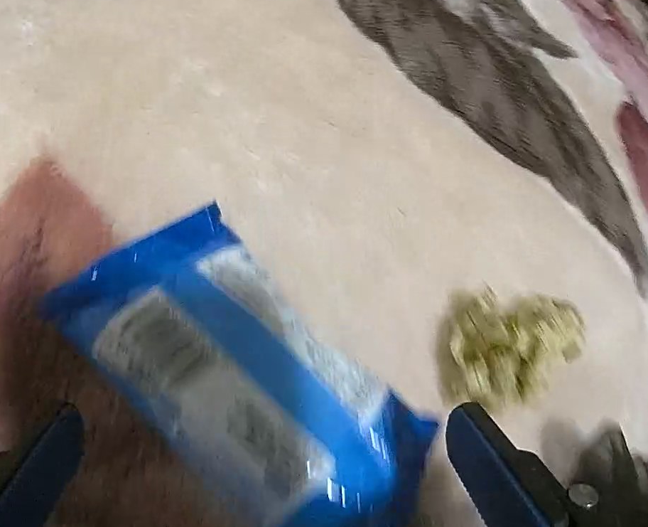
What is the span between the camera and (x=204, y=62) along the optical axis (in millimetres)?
190

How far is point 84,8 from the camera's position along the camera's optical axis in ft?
0.596

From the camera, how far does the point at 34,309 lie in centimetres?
11.7

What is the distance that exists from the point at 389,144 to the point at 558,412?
0.151 metres

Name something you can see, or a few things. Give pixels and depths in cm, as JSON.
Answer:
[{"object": "plush floral fleece blanket", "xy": [200, 107], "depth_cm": 18.0}]

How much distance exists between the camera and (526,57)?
0.276 metres

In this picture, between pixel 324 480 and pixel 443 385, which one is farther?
pixel 443 385

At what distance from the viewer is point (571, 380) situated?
18.6cm

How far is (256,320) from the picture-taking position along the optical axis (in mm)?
122

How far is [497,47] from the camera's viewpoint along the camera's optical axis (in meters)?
0.266

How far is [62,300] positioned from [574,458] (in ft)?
0.733

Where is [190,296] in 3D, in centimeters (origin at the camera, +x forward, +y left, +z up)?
(12.2, 3.9, -1.0)

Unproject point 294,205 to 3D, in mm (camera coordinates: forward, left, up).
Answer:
(178, 12, 24)

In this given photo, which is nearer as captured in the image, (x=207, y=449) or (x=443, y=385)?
(x=207, y=449)

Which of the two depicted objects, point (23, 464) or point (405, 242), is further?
point (405, 242)

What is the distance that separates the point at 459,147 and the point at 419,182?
4.0cm

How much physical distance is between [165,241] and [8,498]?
0.096m

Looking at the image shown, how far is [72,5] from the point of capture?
0.591 ft
